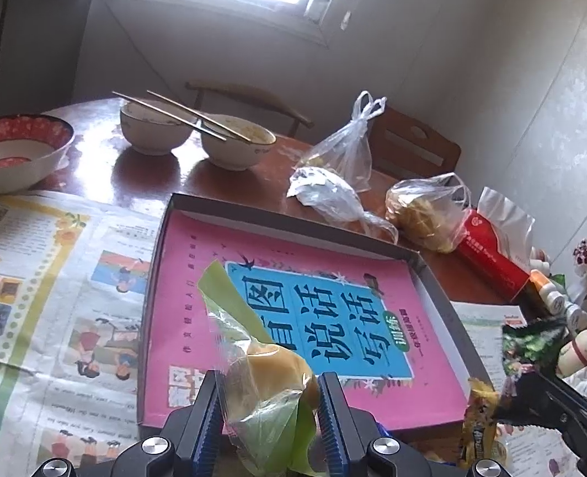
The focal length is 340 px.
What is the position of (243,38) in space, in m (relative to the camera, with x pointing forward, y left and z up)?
(1.116, 0.172, 0.760)

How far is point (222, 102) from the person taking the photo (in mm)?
1224

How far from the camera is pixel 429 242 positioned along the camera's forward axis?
540 millimetres

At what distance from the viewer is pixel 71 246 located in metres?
0.253

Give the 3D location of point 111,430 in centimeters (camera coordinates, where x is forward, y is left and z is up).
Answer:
(15.5, 10.7, -10.9)

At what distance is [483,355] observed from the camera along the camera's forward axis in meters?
0.372

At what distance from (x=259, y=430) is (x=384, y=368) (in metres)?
0.210

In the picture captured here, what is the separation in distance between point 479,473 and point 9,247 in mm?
339

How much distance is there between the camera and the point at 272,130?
51.48 inches

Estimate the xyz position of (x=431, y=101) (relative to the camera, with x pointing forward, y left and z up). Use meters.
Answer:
(1.381, -0.626, 0.642)

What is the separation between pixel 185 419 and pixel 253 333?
0.164ft

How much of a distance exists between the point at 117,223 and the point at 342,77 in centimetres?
121.5

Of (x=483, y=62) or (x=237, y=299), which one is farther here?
(x=483, y=62)

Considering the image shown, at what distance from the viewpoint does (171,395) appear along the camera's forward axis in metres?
0.179

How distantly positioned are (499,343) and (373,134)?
0.962m

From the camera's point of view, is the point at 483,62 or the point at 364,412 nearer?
the point at 364,412

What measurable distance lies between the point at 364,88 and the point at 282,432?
1.431m

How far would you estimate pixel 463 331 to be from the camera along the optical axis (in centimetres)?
32.1

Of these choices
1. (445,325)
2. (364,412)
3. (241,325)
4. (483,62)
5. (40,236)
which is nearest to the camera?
(364,412)

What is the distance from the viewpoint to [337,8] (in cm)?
108.9

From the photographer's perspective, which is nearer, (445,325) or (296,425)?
(296,425)

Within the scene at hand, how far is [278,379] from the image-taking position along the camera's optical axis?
0.336 ft

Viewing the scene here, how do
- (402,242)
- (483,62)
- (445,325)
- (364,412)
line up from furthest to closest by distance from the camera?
(483,62) → (402,242) → (445,325) → (364,412)
